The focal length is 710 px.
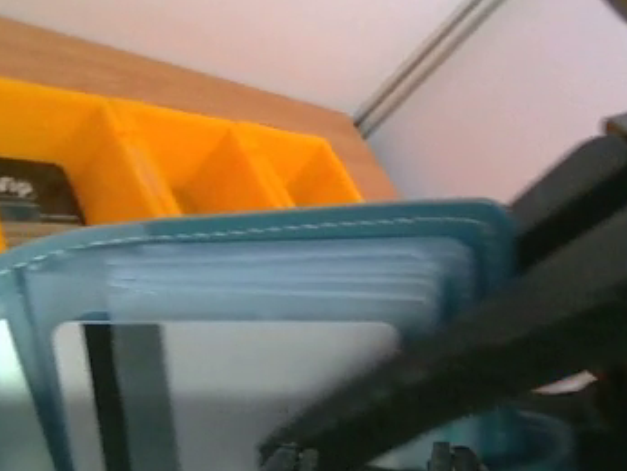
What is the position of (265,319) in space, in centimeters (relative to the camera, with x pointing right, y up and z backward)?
(-0.7, -1.3, -11.2)

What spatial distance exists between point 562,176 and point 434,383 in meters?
0.047

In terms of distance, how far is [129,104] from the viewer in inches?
20.08

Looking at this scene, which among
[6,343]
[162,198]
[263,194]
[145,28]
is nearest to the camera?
[6,343]

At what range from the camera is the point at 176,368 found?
4.47 inches

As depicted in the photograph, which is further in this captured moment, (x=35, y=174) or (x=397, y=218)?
(x=35, y=174)

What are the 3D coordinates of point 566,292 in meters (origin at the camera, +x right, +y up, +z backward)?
(0.033, -0.007, -0.091)

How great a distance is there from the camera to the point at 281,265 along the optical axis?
11.2 cm

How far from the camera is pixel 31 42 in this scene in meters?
0.618

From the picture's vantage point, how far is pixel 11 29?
613 mm

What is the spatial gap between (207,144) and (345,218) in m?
0.481

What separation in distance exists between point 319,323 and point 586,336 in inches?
1.63

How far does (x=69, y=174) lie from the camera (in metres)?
0.507

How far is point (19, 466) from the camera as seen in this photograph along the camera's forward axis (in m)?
0.111

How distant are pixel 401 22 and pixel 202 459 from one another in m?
0.817

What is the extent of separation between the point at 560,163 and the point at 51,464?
0.100 m

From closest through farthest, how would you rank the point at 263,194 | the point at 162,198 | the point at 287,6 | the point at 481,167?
the point at 162,198 → the point at 263,194 → the point at 287,6 → the point at 481,167

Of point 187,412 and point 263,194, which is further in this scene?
point 263,194

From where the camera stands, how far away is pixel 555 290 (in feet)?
0.304

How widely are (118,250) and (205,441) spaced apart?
0.111ft

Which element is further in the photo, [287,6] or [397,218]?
[287,6]

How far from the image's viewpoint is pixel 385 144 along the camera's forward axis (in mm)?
975

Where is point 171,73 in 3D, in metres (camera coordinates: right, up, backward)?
(-0.144, 0.166, -0.738)
